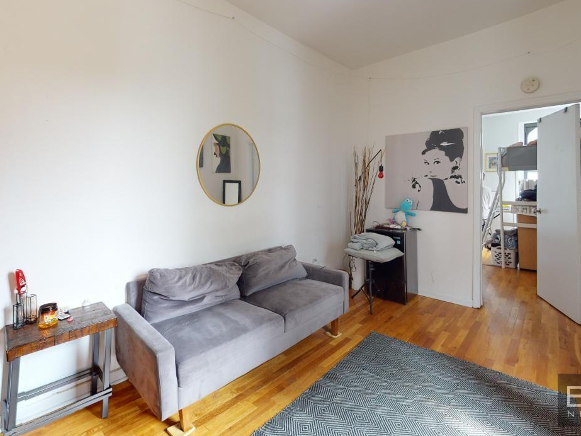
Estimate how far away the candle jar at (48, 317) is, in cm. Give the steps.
Opposite edges: (48, 303), (48, 328)
Physical size ≈ 13.6 cm
Apparent size = 328 − 303 = 25 px
Focal length ≈ 310 px
Distance from the camera = focal length × physical size ÷ apparent size = 310 × 13.6 ÷ 25 = 168.6 cm
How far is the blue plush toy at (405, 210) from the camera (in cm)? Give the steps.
Opposite edges: (412, 200), (394, 218)
Physical size ≈ 30.6 cm
Apparent size = √((412 − 394)² + (218 − 200)²) = 25 px
Distance from the camera = focal length × physical size ÷ apparent size = 310 × 30.6 ÷ 25 = 379.4 cm
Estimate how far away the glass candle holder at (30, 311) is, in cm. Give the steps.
Opposite edges: (30, 294), (31, 324)
Physical size ≈ 16.7 cm
Apparent size = √((31 − 30)² + (324 − 294)²) = 30 px
Distance from the camera = focal length × physical size ÷ apparent size = 310 × 16.7 ÷ 30 = 172.6 cm
